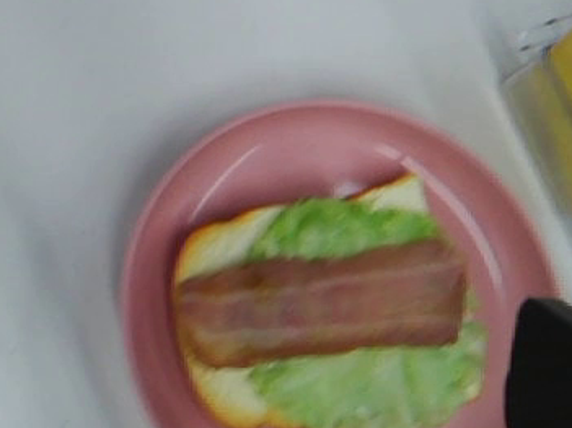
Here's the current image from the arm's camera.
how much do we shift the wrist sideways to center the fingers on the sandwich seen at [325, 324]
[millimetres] It's 65 millimetres to the right.
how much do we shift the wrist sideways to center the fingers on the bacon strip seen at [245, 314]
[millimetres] It's 29 millimetres to the right.
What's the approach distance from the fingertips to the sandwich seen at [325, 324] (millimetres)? That'd be 206 millimetres.
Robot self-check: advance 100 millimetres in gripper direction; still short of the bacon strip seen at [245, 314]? yes
